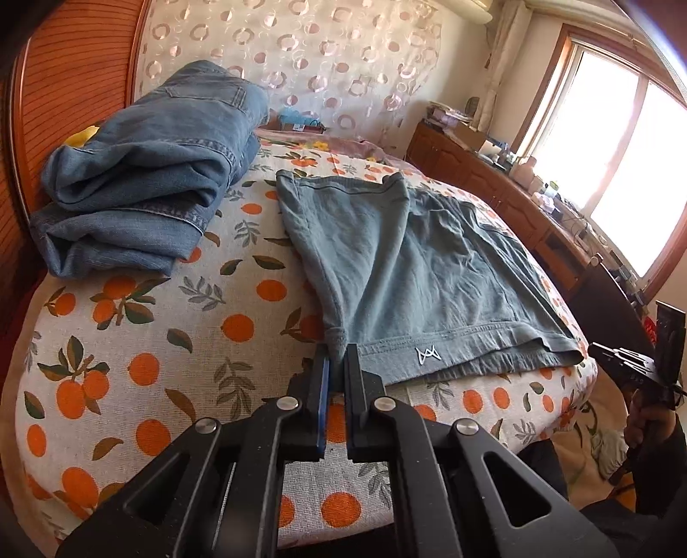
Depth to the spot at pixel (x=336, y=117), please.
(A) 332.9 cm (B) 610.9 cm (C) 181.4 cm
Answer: C
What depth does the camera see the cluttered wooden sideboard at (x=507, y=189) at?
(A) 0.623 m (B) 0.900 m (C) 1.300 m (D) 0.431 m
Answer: C
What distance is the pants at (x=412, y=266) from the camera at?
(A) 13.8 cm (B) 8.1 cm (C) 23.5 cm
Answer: C
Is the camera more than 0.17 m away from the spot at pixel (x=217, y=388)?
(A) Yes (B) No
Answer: B
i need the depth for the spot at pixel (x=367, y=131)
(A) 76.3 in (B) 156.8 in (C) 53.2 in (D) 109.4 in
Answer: A
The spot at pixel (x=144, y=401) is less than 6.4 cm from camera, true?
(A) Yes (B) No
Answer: B
